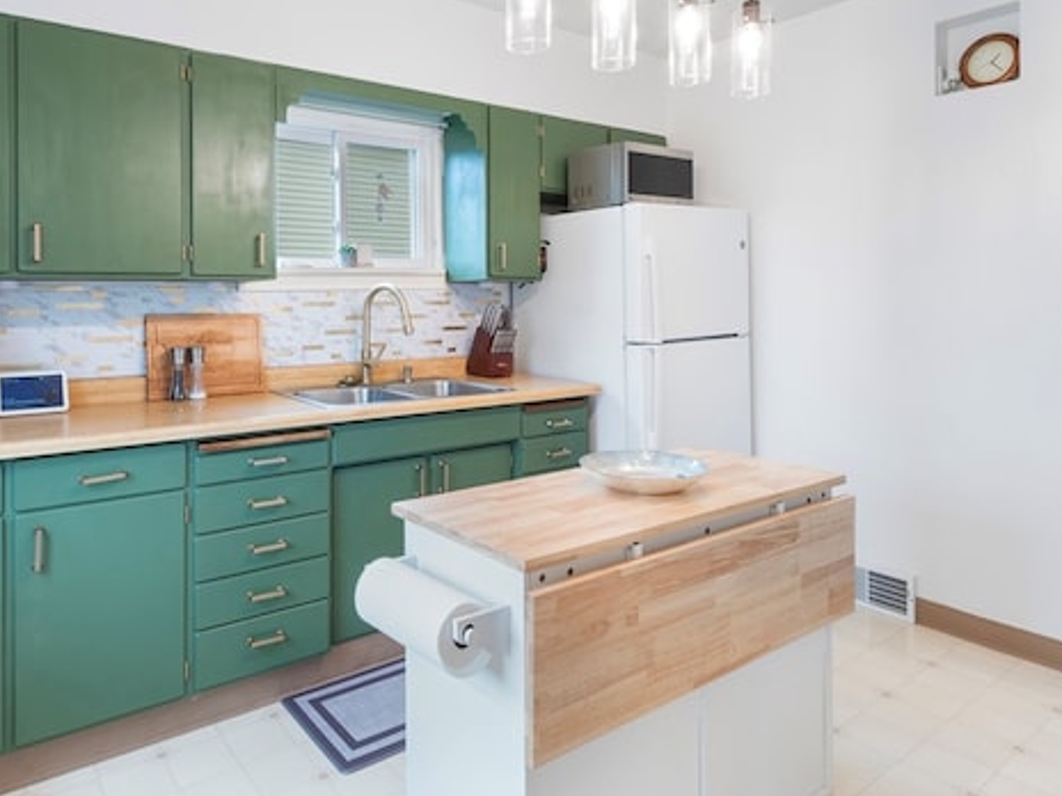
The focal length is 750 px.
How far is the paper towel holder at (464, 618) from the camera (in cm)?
135.9
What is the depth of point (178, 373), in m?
2.811
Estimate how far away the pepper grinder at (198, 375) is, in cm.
282.6
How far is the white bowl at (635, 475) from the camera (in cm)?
183.6
